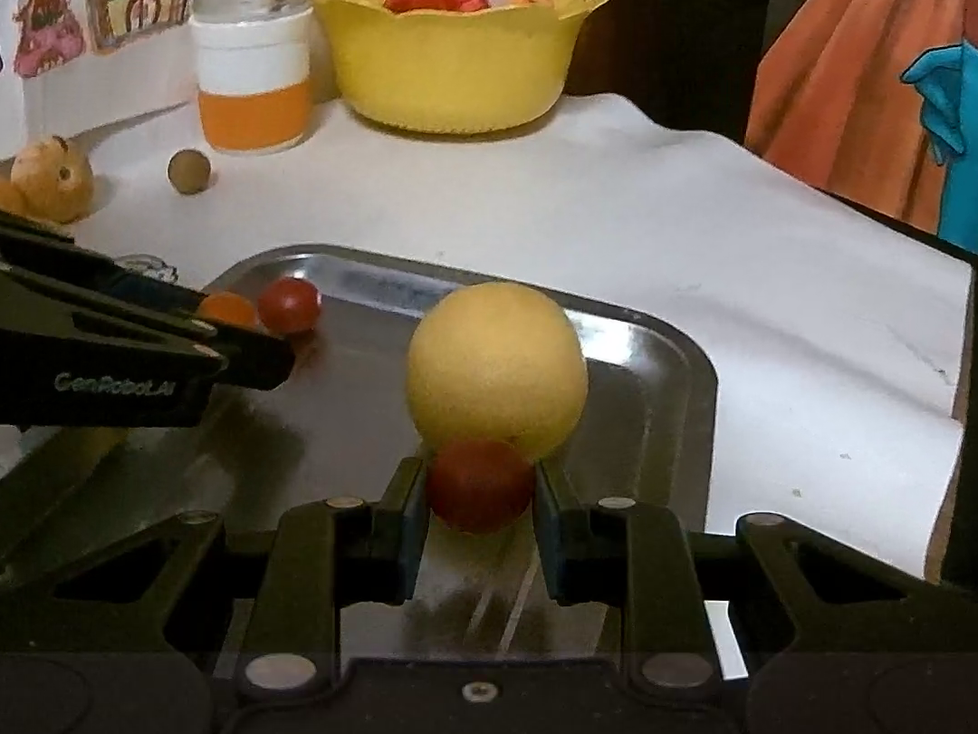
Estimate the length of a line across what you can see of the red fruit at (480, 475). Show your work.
Physical size ≈ 1.9 cm
Edge pixels: (480, 441), (480, 533)
Apparent size = 533 - 441 = 92 px
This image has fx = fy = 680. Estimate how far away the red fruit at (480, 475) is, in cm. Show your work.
Depth = focal length * physical size / apparent size = 680 * 1.9 / 92 = 14.0 cm
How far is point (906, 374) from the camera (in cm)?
26.9
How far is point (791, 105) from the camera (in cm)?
66.3
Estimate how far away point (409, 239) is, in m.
0.34
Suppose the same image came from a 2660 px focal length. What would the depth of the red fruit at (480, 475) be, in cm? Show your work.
Depth = focal length * physical size / apparent size = 2660 * 1.9 / 92 = 54.9 cm
